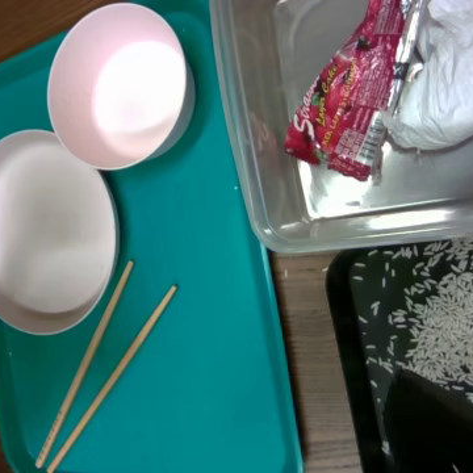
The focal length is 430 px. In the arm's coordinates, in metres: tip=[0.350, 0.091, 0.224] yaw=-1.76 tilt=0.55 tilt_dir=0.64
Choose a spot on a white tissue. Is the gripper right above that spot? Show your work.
White tissue: at (464, 87)
Going straight down, the gripper lands at: (312, 264)
Offset right in the picture ≈ 0.081 m
Offset up in the picture ≈ 0.105 m
Picture right, in the arm's axes = (cos(yaw), sin(yaw)) = (cos(-1.76), sin(-1.76)) = (-0.188, -0.982)
Picture up, in the arm's axes = (-sin(yaw), cos(yaw)) = (0.982, -0.188)
Move = offset right × picture right + offset up × picture up = 0.081 × (-0.188, -0.982) + 0.105 × (0.982, -0.188) = (0.088, -0.099) m
Goal = tip + move = (0.350, 0.091) + (0.088, -0.099) = (0.438, -0.008) m
Distance to move = √(0.088² + (-0.099)²) = 0.132 m
Lined up (within 0.02 m)? 0.132 ≥ 0.02, so no
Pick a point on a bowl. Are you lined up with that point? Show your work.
Bowl: at (120, 80)
Going straight down, the gripper lands at: (312, 264)
Offset right in the picture ≈ -0.158 m
Offset up in the picture ≈ 0.145 m
Picture right, in the arm's axes = (cos(yaw), sin(yaw)) = (cos(-1.76), sin(-1.76)) = (-0.188, -0.982)
Picture up, in the arm's axes = (-sin(yaw), cos(yaw)) = (0.982, -0.188)
Move = offset right × picture right + offset up × picture up = -0.158 × (-0.188, -0.982) + 0.145 × (0.982, -0.188) = (0.172, 0.128) m
Goal = tip + move = (0.350, 0.091) + (0.172, 0.128) = (0.522, 0.219) m
Distance to move = √(0.172² + 0.128²) = 0.214 m
Lined up (within 0.02 m)? 0.214 ≥ 0.02, so no
